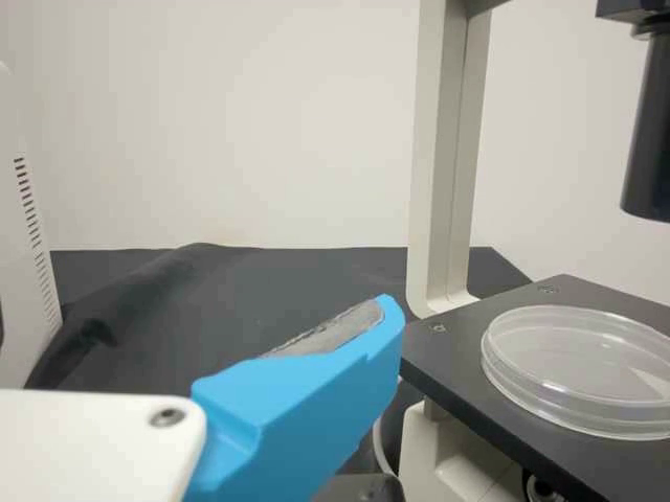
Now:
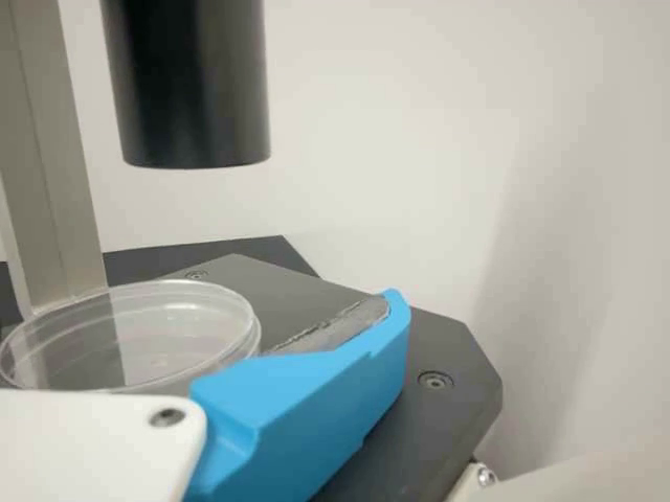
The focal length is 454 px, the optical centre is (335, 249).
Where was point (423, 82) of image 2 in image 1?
out of view
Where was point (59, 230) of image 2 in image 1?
[447, 276]
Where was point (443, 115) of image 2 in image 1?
out of view
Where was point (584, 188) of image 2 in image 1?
out of view
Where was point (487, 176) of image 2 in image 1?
out of view
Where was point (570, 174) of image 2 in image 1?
out of view
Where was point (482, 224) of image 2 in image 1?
out of view
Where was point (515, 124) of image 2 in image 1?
out of view
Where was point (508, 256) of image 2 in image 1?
out of view
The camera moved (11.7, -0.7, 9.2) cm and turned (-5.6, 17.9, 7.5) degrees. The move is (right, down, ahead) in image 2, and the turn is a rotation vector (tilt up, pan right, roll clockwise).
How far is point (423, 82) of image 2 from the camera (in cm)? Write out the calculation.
Match in image 1: out of view, so can't triangulate
Depth by eye ≈ 43.1 cm
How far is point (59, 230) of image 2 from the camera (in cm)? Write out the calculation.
Match in image 1: (447, 276)
Lens distortion: small
Without the rotation = (447, 276) rotated by (5.6, -17.9, -7.5) degrees = (303, 226)
Shift in x = 303 - 59 = 244 px
Pixels from centre = 303 - 335 = -32 px
Depth = (focal length × move right - pixels from centre × move ahead) / shift = (454 × 11.7 - (-32) × 9.2) / 244 = (5311.8 - (-294.4)) / 244 = 5606.2 / 244 = 23.0 cm
